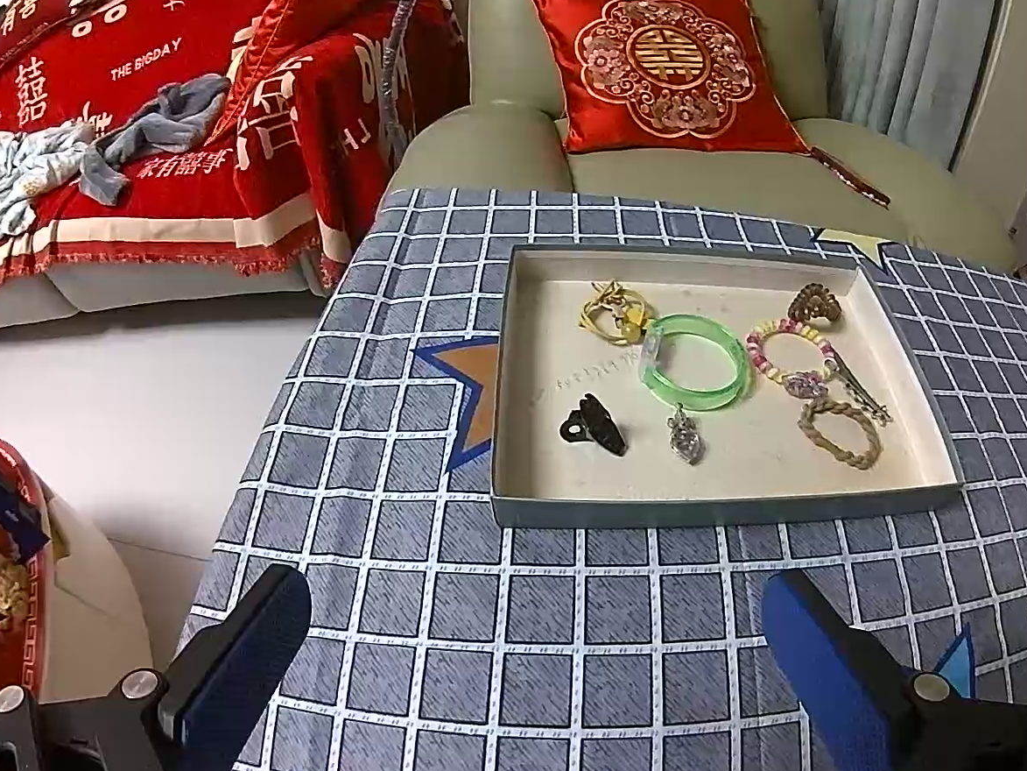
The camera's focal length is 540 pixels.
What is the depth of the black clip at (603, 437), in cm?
31.8
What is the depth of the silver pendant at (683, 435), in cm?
33.8
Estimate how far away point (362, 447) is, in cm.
32.9
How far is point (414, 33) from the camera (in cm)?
100.5
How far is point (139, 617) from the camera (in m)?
0.647
